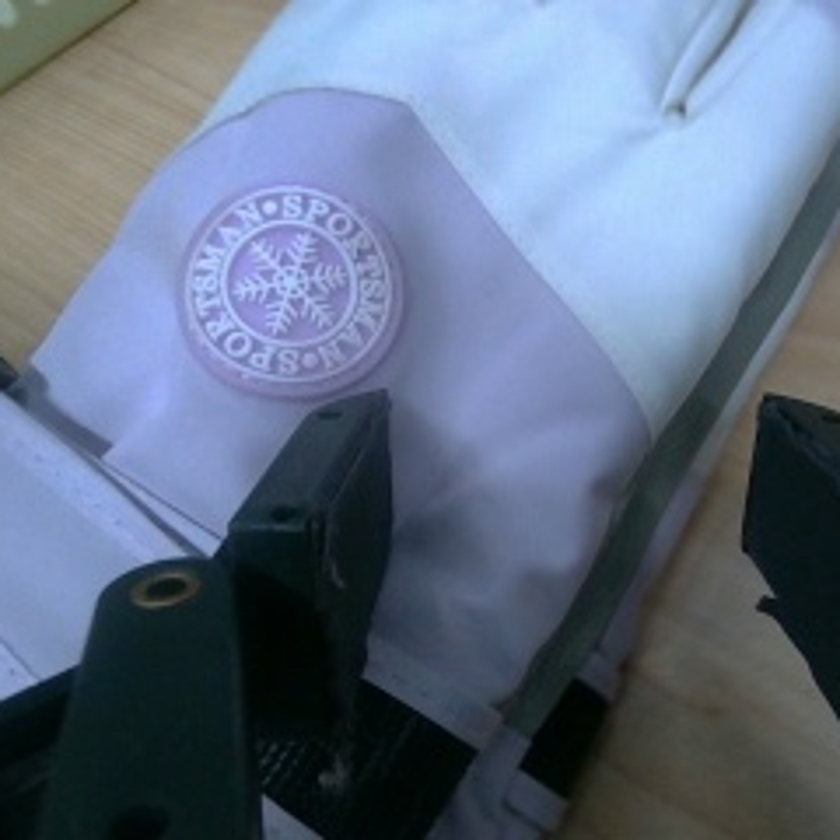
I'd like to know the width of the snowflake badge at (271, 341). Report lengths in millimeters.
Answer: Probably around 27 mm.
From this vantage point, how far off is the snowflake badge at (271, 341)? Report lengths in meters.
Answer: 0.094 m or so.
